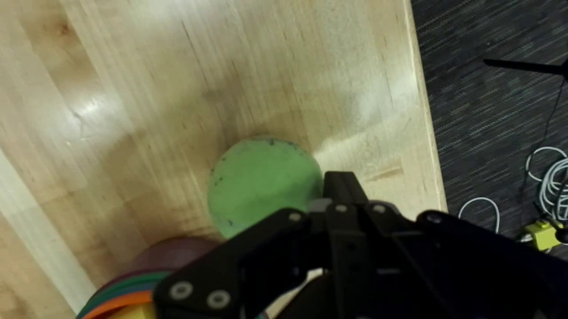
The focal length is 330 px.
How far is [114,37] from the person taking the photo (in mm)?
179

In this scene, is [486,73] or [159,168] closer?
[159,168]

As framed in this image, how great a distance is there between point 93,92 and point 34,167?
6.5cm

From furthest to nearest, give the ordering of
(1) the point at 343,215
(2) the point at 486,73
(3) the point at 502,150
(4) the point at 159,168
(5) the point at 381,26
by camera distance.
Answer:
(3) the point at 502,150
(2) the point at 486,73
(4) the point at 159,168
(5) the point at 381,26
(1) the point at 343,215

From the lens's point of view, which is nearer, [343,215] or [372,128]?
[343,215]

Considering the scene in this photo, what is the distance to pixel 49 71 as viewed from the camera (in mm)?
184

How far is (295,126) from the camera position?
19.9 cm

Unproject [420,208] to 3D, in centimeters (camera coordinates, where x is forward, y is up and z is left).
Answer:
(22.0, -3.4, -9.2)

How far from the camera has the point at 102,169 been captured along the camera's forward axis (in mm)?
206

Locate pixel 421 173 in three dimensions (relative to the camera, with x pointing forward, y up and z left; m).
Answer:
(0.212, -0.009, -0.090)

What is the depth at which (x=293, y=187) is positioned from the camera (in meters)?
0.164

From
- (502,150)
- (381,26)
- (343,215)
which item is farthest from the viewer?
(502,150)

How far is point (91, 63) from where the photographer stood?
18.3 centimetres

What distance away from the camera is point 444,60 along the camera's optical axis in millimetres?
1174

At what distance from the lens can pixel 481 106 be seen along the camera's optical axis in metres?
1.247

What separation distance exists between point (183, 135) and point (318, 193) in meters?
0.090

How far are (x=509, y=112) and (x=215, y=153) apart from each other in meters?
1.409

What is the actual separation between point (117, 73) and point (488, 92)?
4.498 feet

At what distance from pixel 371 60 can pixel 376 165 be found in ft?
0.216

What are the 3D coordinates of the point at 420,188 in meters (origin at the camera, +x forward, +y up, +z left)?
(0.216, -0.019, -0.090)

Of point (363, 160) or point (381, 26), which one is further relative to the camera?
point (363, 160)

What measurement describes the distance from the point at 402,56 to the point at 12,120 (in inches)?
9.13

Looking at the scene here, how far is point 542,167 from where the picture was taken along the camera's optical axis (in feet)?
4.419
